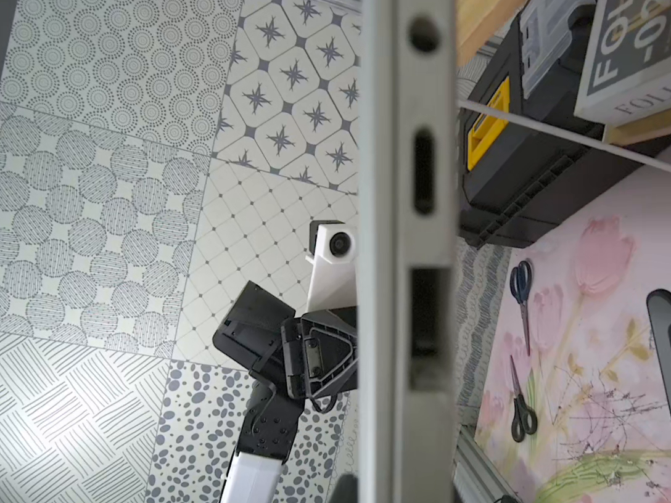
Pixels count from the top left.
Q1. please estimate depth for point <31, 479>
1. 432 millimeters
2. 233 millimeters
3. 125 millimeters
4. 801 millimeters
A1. 4. 801 millimeters

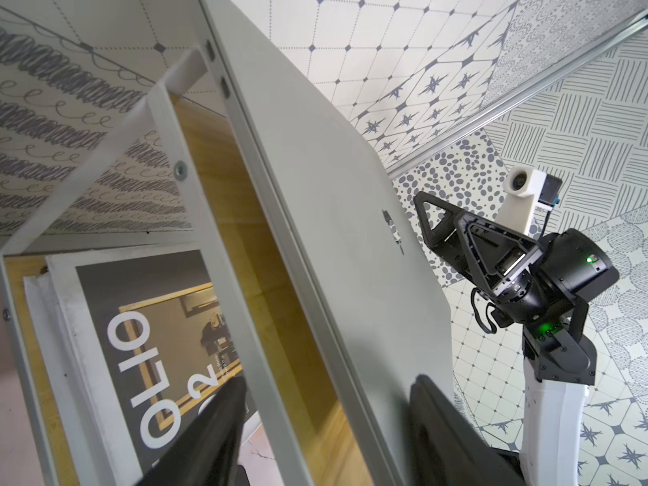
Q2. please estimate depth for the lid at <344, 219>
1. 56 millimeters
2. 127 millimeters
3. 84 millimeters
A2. 2. 127 millimeters

